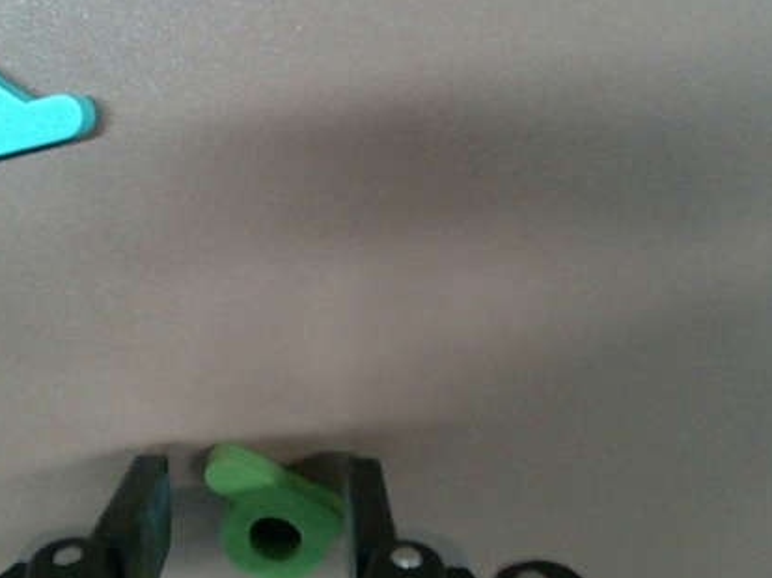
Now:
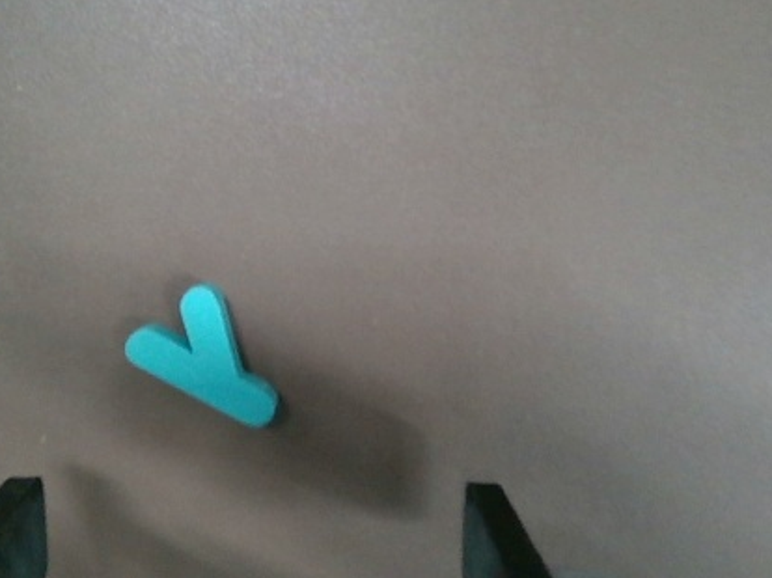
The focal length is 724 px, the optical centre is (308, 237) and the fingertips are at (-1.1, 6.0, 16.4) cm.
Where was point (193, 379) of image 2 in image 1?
out of view
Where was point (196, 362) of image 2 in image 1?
out of view
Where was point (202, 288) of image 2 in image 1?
out of view
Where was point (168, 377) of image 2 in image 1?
out of view
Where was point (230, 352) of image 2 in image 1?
[4, 90]
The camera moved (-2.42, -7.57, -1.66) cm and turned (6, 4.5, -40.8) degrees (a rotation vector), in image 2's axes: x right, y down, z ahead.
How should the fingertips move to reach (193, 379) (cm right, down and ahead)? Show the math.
Match in image 1: out of view, so can't triangulate
Depth ≈ 15.6 cm
Right of the camera = (x - centre x) · depth / focal length = (193 - 308) · 15.6 / 724 = -2.5 cm
Down from the camera = (y - centre y) · depth / focal length = (379 - 237) · 15.6 / 724 = 3.1 cm
Offset = (right, down, depth) - fingertips = (-2.5, 3.1, 15.6) - (-1.1, 6.0, 16.4) = (-1.4, -2.9, -0.8) cm
Between the fingers? no
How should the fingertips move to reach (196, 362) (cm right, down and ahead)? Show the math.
Match in image 1: out of view, so can't triangulate
Depth ≈ 15.5 cm
Right of the camera = (x - centre x) · depth / focal length = (196 - 308) · 15.5 / 724 = -2.4 cm
Down from the camera = (y - centre y) · depth / focal length = (362 - 237) · 15.5 / 724 = 2.7 cm
Offset = (right, down, depth) - fingertips = (-2.4, 2.7, 15.5) - (-1.1, 6.0, 16.4) = (-1.3, -3.3, -0.9) cm
Between the fingers? no
